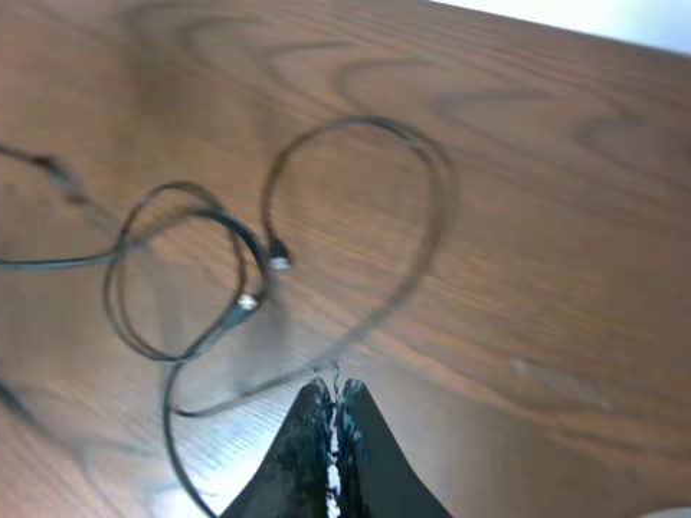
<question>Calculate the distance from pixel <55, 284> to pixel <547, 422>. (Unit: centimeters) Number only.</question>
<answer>52.6</answer>
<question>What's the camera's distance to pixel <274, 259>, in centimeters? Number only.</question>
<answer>46.8</answer>
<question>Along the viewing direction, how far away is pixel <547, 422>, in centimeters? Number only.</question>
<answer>39.7</answer>
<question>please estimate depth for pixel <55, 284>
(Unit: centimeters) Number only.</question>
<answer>51.6</answer>
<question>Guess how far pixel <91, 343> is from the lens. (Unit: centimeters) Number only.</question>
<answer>49.5</answer>
